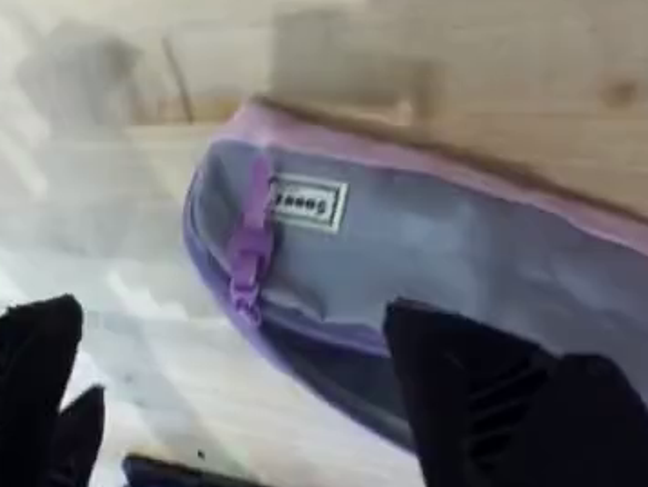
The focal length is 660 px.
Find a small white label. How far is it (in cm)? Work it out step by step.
Pixel: (305, 197)
Endpoints: (273, 196), (343, 208)
Apparent size = sqrt((343 - 273)**2 + (208 - 196)**2) = 71 px
Real size ~ 3.0 cm
Depth = focal length * real size / apparent size = 660 * 3.0 / 71 = 27.9 cm
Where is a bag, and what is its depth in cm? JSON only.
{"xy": [342, 222], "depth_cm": 27.0}
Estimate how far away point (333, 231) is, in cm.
27.2
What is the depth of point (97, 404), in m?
0.280
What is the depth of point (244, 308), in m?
0.277
